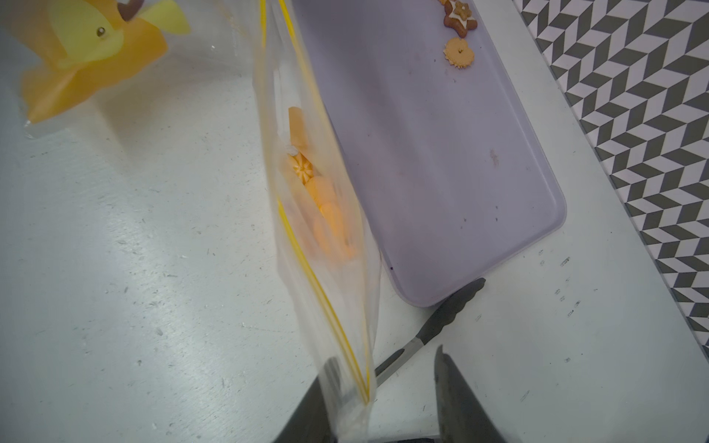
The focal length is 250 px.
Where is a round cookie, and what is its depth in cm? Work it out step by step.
Pixel: (458, 52)
Opposite edges: (449, 40), (467, 66)
Apparent size = √((467 − 449)² + (66 − 40)²) = 32 px
Physical size ≈ 4.5 cm
Depth = focal length × physical size / apparent size = 250 × 4.5 / 32 = 35.2 cm
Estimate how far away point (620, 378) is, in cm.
34.1
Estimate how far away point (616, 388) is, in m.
0.33
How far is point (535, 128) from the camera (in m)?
0.39
